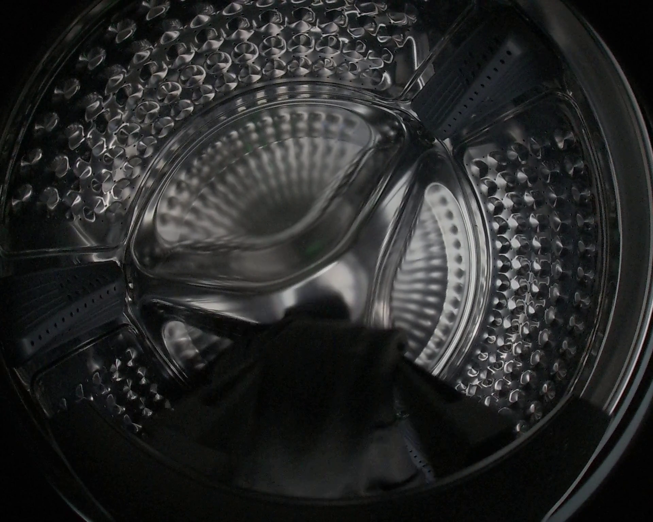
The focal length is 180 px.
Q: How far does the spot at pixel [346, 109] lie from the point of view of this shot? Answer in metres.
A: It's roughly 0.180 m from the lens.
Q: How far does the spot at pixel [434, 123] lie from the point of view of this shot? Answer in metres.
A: It's roughly 0.153 m from the lens.
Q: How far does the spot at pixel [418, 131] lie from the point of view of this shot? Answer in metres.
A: It's roughly 0.180 m from the lens.
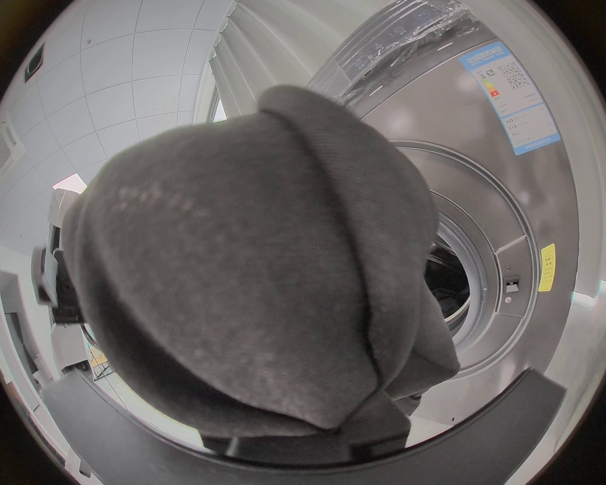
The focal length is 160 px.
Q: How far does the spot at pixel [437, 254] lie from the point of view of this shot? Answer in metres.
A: It's roughly 0.397 m from the lens.
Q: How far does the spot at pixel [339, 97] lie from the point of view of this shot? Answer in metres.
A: It's roughly 0.168 m from the lens.
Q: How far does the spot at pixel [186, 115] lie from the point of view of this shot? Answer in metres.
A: It's roughly 1.666 m from the lens.
